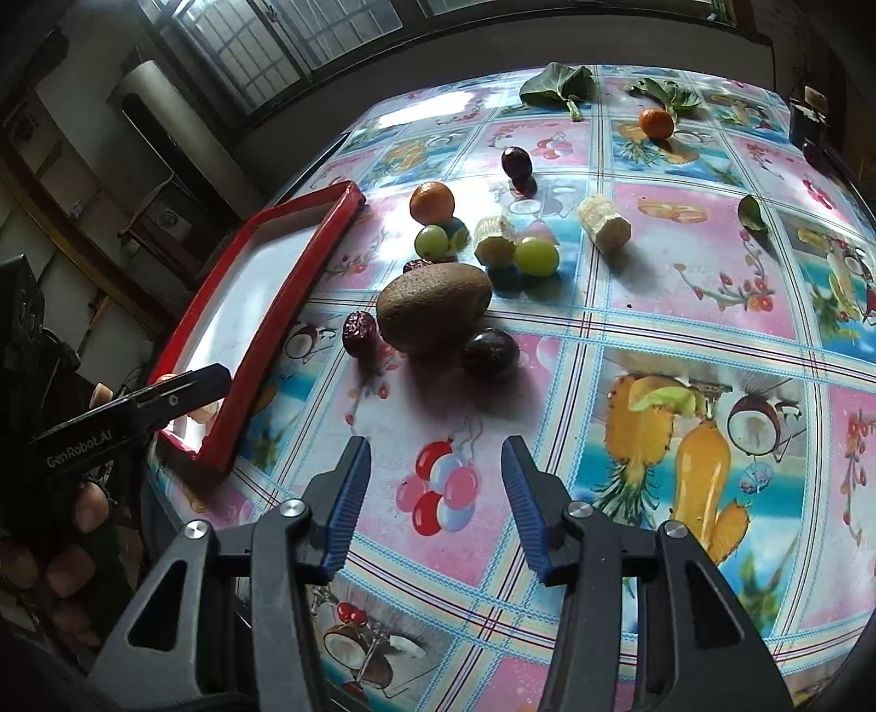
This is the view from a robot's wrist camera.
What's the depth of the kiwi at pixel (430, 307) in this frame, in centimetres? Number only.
16.0
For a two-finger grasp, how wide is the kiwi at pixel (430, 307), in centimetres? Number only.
4.2
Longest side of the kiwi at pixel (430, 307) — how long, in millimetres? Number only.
60
